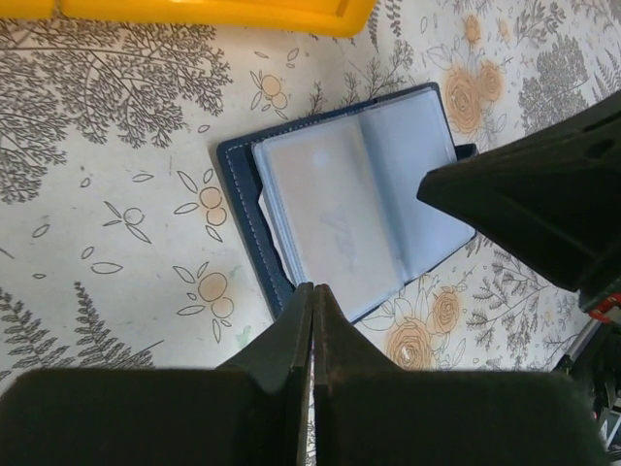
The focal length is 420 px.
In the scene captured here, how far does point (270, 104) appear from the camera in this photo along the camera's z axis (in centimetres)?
19.3

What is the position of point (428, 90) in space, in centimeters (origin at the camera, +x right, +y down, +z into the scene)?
(7.1, -8.6, 25.0)

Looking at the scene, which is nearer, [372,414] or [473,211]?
[372,414]

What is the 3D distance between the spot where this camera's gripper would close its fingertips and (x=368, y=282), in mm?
68

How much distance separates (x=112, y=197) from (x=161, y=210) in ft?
0.059

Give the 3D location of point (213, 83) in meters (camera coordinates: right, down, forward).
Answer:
(-0.041, -0.063, 0.177)

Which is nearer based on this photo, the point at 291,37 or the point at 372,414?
the point at 372,414

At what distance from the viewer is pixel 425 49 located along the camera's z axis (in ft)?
0.858

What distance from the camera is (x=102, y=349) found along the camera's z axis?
14.8cm

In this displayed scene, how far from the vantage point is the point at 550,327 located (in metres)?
0.346

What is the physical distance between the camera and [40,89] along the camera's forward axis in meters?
0.141

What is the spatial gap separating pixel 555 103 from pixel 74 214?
0.391 m

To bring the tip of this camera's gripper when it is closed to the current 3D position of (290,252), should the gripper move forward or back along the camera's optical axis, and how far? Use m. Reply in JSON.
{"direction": "forward", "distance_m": 0.036}

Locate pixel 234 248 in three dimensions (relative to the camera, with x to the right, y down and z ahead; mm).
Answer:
(-33, 6, 180)

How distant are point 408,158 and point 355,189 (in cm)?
4.6

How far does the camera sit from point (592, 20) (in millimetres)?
427

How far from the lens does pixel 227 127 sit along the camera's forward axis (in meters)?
0.180

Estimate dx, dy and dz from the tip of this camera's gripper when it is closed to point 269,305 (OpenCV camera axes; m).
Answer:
(-0.020, 0.012, 0.038)

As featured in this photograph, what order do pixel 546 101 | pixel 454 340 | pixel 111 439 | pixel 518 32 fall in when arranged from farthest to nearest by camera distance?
pixel 546 101, pixel 518 32, pixel 454 340, pixel 111 439

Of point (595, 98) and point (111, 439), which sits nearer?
point (111, 439)

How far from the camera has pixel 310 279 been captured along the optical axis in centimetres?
18.9

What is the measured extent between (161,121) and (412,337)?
0.177 meters

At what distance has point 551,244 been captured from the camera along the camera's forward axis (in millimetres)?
175

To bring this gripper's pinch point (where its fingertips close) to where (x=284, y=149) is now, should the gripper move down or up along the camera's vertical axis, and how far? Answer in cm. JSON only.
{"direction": "up", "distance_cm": 5.7}

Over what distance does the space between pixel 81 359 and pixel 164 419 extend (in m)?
0.136

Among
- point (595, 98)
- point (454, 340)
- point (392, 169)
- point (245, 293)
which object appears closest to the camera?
point (245, 293)

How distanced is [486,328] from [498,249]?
5.9cm
